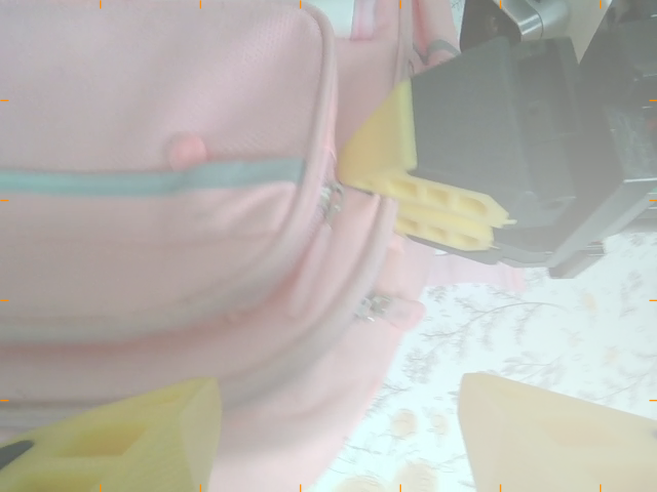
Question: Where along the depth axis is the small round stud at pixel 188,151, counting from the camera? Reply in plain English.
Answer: About 15.0 centimetres from the camera.

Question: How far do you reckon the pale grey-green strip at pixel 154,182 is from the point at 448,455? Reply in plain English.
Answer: It comes to 25.0 centimetres.

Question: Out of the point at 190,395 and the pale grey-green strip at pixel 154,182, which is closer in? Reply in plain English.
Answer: The point at 190,395 is closer.

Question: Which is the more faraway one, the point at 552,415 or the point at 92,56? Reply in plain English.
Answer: That would be the point at 92,56.

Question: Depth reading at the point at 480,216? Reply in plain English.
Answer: I'd say 13.3 centimetres.

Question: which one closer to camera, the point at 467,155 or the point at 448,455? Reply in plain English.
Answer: The point at 467,155 is nearer.

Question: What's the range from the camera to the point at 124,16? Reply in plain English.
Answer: It's 17.8 centimetres away.

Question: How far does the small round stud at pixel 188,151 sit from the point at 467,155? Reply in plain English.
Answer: They're about 10.0 centimetres apart.

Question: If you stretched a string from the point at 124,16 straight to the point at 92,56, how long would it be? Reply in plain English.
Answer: Somewhere around 2.5 centimetres.

